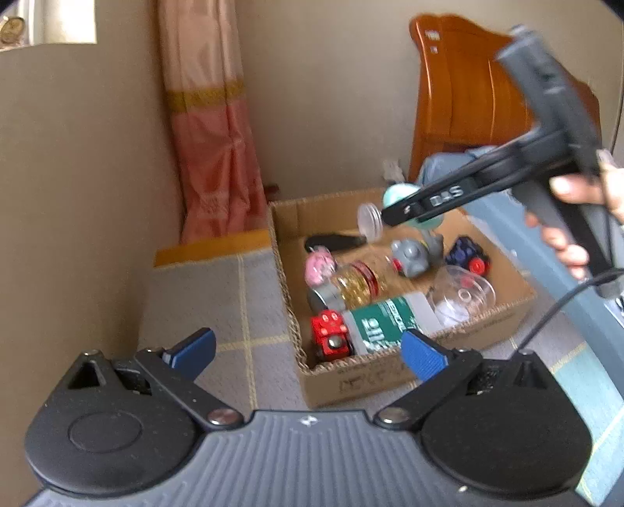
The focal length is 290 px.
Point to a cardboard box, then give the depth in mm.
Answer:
(389, 380), 238 mm

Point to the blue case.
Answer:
(397, 194)

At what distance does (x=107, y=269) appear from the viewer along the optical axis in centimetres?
34.1

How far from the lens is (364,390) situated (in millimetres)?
237

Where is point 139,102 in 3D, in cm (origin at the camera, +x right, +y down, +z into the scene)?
(-36.5, -34.3, 47.5)

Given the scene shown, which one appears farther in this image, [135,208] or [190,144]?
[190,144]

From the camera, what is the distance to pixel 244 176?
2.709 feet

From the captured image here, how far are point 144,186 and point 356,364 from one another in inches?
21.60

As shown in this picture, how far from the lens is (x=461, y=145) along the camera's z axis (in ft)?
3.389

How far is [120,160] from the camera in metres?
0.404

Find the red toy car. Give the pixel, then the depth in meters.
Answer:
(331, 336), 0.230 meters

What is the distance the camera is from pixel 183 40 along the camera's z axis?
0.505 meters

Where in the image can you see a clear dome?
[461,293]

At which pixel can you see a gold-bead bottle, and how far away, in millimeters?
(350, 285), 279 millimeters

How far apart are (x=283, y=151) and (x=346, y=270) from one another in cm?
95.6

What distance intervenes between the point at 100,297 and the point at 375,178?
122.6 cm

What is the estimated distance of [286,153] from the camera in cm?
112.4

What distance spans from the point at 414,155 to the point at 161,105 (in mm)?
978

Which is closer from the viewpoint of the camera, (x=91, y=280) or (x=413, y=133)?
(x=91, y=280)

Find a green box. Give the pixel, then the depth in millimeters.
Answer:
(383, 326), 245 millimeters

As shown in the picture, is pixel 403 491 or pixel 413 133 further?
pixel 413 133

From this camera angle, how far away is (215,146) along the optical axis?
74.2 centimetres

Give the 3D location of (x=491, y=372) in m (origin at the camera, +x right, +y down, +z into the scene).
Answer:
(0.062, 0.038, 0.080)
